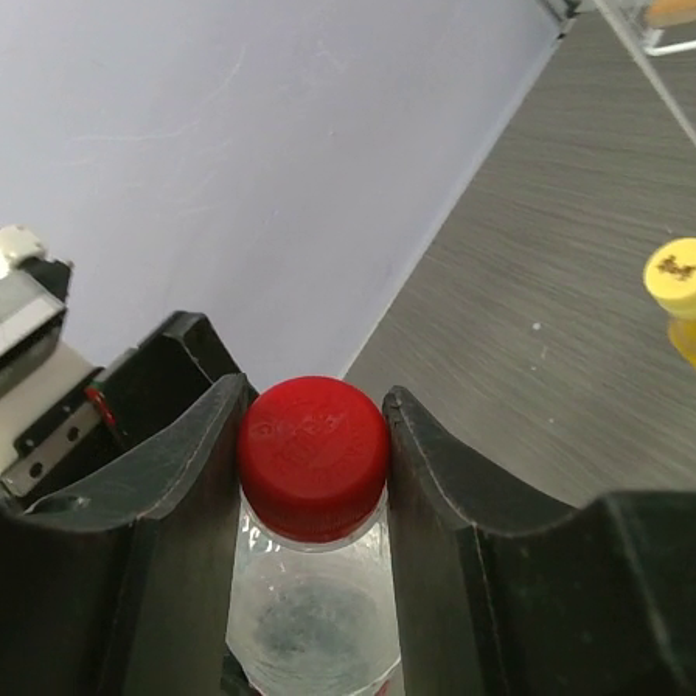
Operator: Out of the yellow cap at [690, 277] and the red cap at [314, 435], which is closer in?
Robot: the red cap
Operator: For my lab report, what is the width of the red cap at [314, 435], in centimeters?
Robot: 2.9 cm
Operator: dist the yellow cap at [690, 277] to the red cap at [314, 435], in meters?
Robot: 0.196 m
